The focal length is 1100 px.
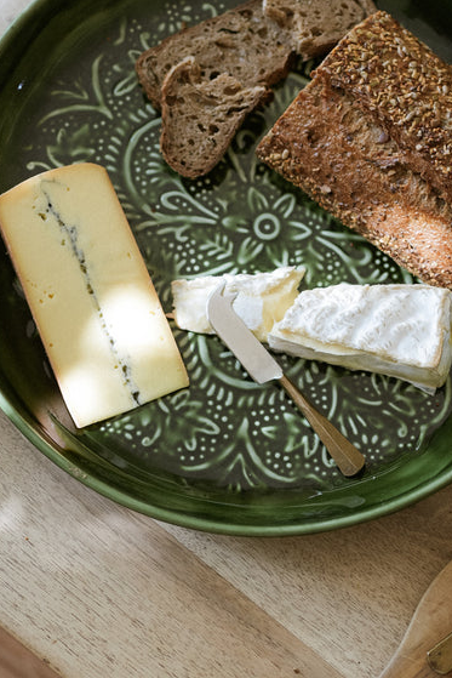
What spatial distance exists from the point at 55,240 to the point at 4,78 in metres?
0.15

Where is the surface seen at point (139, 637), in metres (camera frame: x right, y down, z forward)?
(-0.07, 0.23, 0.90)

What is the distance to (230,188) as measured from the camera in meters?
0.96

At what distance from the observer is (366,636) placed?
2.94 feet

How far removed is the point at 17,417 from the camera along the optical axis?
873 mm

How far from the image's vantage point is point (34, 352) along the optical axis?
95 cm

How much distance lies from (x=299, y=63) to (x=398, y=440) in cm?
35

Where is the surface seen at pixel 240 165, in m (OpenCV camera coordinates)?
(0.01, -0.15, 0.96)

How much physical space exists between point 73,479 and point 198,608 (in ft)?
0.48

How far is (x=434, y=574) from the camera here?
0.90 m

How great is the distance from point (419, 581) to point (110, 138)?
0.46m

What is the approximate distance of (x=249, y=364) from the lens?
36.0 inches

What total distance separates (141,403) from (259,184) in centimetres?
21

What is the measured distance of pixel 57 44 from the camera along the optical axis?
976 mm

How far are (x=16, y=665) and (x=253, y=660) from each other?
3.04 feet

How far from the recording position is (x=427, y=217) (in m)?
0.91

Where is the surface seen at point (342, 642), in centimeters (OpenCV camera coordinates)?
(9, 24, 90)

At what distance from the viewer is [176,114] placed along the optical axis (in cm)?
95
